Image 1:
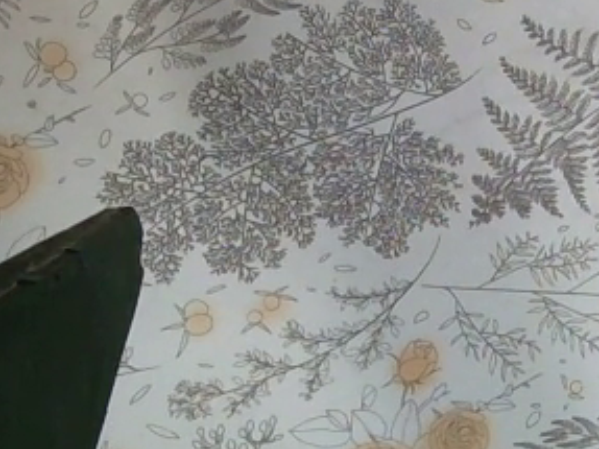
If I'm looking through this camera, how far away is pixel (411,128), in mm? 330 mm
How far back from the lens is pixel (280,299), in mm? 343 mm
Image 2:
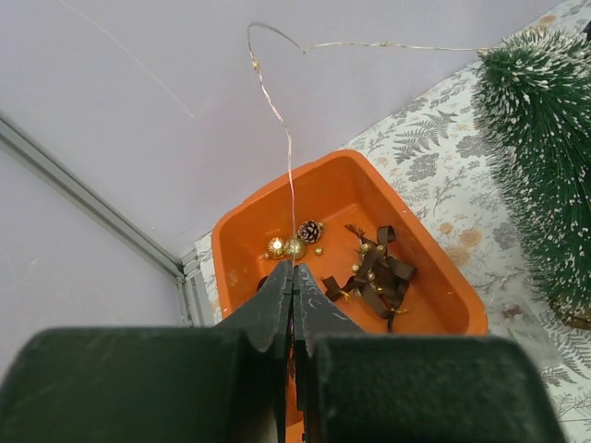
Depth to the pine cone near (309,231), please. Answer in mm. 612 mm
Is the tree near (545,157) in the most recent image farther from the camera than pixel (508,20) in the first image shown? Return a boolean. False
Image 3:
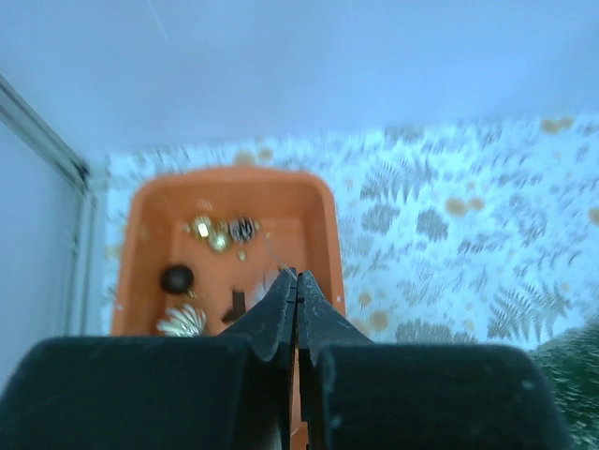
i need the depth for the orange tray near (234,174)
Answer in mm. 523 mm
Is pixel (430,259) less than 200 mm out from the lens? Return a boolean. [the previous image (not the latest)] False
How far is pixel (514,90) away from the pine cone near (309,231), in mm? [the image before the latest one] 419 mm
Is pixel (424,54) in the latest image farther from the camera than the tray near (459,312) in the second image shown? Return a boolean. True
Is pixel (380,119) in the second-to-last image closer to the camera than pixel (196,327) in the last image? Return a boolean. False
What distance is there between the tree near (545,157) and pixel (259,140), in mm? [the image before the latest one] 529 mm
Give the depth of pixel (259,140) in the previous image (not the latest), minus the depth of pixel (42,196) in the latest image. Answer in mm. 132 mm
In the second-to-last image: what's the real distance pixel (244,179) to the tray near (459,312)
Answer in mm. 488 mm
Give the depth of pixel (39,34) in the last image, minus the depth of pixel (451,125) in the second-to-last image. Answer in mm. -253 mm
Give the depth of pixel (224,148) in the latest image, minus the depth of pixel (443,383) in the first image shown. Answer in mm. 317 mm
